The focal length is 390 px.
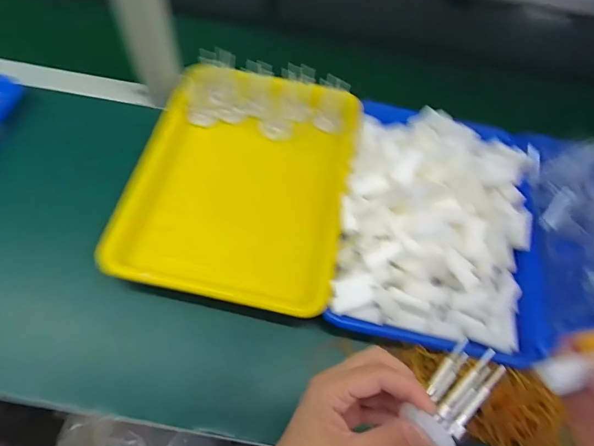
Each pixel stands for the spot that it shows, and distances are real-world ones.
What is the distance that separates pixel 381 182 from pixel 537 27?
103.6cm

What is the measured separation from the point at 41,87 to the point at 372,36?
1.07 m

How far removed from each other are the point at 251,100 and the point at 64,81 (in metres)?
0.30

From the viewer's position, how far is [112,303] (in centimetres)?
63.7

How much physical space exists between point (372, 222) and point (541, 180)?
0.27 m

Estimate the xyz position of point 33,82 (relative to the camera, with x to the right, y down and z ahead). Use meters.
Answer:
(-0.391, -0.208, 0.575)

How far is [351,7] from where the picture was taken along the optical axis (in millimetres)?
1312

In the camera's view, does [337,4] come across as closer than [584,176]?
No

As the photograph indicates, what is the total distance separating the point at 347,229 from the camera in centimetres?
45.7

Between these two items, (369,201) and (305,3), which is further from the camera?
(305,3)

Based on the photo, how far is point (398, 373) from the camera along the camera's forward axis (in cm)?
26.6

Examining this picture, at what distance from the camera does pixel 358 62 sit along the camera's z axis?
4.667 ft

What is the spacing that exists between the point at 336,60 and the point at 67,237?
3.996ft

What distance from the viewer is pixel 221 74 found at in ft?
1.73

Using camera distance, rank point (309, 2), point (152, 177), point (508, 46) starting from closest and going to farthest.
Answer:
point (152, 177)
point (508, 46)
point (309, 2)

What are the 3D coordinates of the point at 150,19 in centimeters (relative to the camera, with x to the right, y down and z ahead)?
(-18.2, -25.3, 48.1)

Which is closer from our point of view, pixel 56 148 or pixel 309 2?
pixel 56 148

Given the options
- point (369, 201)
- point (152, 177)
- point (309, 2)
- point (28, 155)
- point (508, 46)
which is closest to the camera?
point (369, 201)

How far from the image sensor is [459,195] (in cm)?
46.9

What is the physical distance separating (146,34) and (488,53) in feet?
4.16

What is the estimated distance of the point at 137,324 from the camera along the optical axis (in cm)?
65.1

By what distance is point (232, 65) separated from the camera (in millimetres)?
536

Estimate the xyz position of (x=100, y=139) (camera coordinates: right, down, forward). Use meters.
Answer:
(-0.307, -0.131, 0.608)
